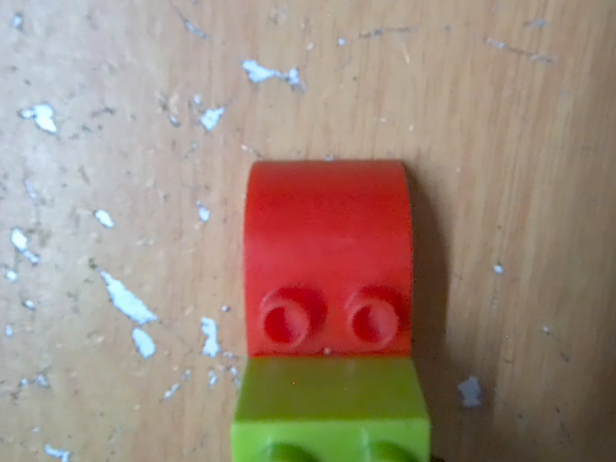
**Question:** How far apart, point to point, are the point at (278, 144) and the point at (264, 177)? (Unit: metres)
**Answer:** Close to 0.011 m.

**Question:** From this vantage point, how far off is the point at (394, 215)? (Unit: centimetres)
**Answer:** Approximately 9.9 cm.

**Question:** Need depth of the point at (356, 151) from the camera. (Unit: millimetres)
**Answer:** I'd estimate 112 mm.

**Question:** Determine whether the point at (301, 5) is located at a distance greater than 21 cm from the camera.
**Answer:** No

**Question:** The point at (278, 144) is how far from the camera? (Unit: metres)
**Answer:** It's about 0.111 m away.

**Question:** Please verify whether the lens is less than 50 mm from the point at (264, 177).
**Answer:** No

